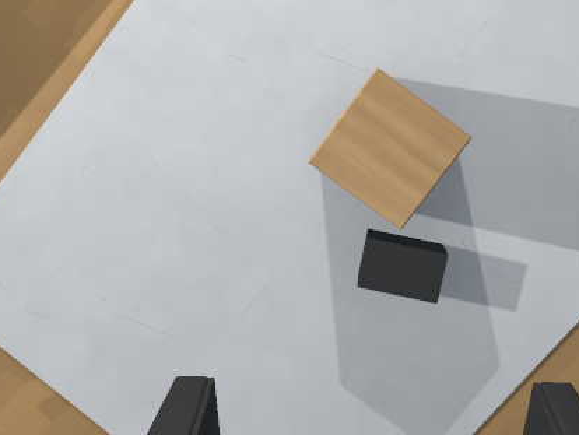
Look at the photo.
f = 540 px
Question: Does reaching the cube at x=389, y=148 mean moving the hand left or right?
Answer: Right

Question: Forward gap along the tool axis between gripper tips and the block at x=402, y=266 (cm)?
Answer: 15.8 centimeters

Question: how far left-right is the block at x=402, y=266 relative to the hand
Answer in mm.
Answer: Right: 26 millimeters

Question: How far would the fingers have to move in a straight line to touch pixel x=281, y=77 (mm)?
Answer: 224 millimeters

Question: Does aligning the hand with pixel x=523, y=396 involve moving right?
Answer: Yes

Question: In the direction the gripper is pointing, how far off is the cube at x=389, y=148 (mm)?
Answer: 145 millimeters

